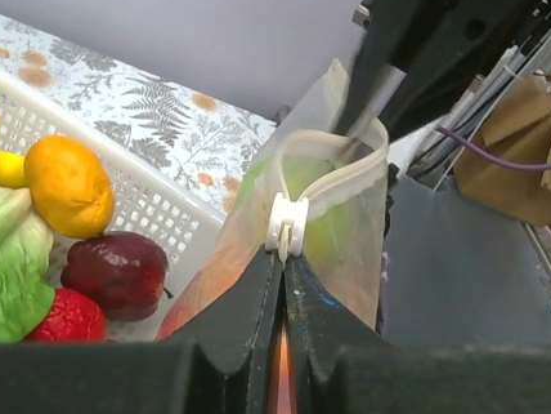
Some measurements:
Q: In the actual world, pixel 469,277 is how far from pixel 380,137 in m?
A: 0.647
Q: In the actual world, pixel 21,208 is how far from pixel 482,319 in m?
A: 0.620
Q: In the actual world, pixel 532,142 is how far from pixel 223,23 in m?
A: 0.540
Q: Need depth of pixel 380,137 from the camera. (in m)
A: 0.211
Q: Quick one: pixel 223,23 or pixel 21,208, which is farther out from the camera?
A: pixel 223,23
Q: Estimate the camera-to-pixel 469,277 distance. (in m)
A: 0.786
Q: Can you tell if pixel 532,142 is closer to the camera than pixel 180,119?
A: no
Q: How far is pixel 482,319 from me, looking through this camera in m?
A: 0.726
